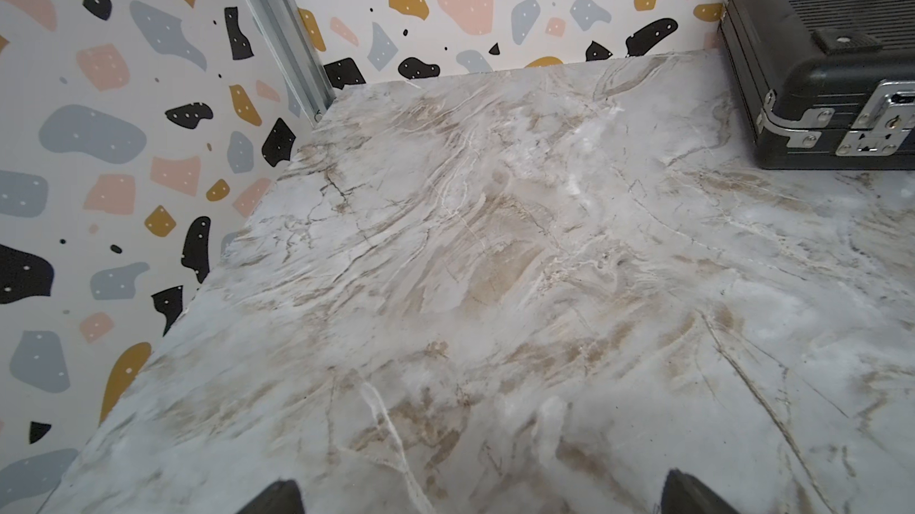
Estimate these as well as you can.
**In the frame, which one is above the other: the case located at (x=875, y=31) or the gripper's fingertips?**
The case located at (x=875, y=31)

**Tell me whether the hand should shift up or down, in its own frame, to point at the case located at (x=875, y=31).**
Up

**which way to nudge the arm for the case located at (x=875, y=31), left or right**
Right

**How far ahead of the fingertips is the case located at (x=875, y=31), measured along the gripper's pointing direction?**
0.184m

